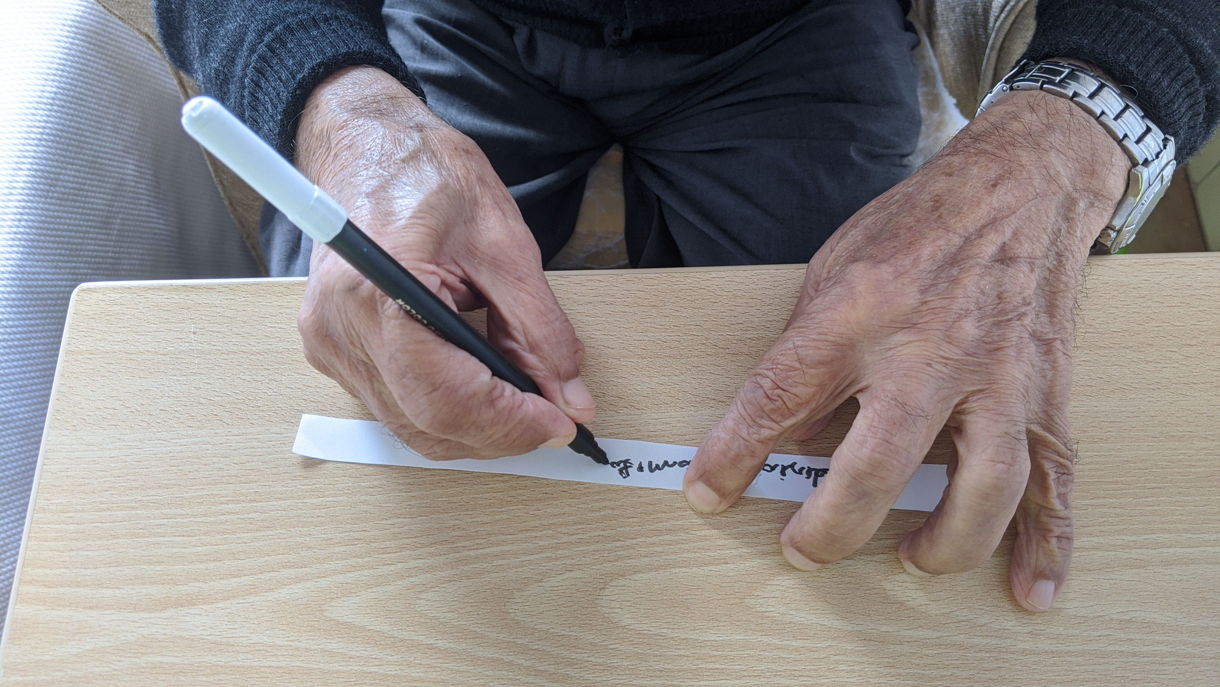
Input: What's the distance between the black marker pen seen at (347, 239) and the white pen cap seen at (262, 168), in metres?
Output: 0.030 metres.
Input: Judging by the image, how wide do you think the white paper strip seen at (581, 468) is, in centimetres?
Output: 1.4 centimetres.
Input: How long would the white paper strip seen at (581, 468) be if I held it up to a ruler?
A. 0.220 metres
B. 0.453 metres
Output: A
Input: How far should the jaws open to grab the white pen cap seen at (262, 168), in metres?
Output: 0.010 metres.
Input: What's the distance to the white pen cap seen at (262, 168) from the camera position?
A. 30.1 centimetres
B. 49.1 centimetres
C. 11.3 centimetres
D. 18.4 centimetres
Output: D
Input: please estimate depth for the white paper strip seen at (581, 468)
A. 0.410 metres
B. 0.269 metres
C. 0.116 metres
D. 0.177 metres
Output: B
